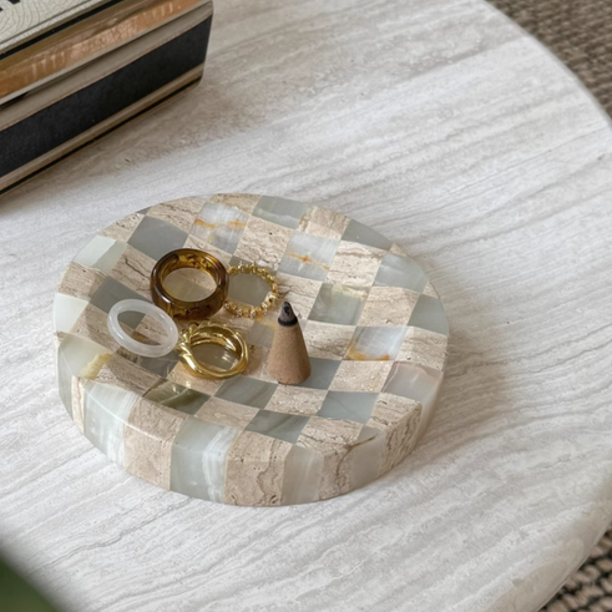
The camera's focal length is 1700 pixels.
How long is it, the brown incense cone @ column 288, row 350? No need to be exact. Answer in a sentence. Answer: Taking its longest dimension, the brown incense cone @ column 288, row 350 measures about 1 inch.
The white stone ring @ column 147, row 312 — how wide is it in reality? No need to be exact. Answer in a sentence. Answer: The physical width of the white stone ring @ column 147, row 312 comes out to 1 inch.
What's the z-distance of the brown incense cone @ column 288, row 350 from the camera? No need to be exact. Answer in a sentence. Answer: The distance between the lens and the brown incense cone @ column 288, row 350 is 20 inches.
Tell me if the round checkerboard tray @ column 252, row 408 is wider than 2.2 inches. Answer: Yep
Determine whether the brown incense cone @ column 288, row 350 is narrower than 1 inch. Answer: Yep
